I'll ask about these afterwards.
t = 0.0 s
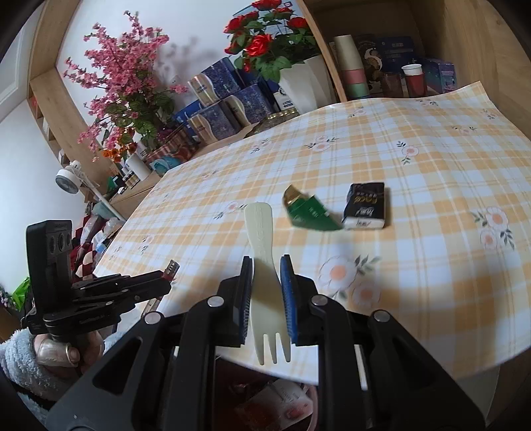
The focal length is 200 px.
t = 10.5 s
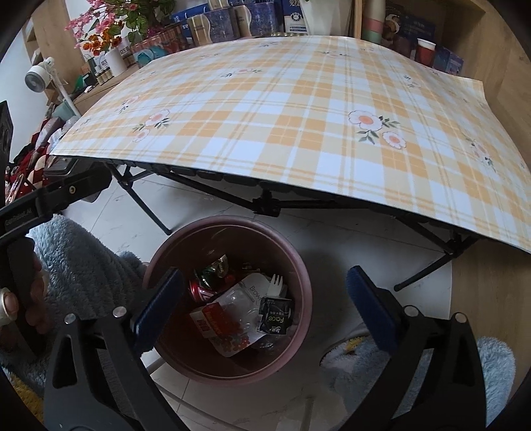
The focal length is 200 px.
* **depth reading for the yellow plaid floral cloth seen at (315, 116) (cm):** 19.4
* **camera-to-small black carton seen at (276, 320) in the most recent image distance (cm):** 32.3
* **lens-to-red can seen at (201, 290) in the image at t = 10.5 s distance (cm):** 34.0
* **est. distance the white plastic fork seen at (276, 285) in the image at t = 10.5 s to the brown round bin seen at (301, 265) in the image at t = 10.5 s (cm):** 10.8
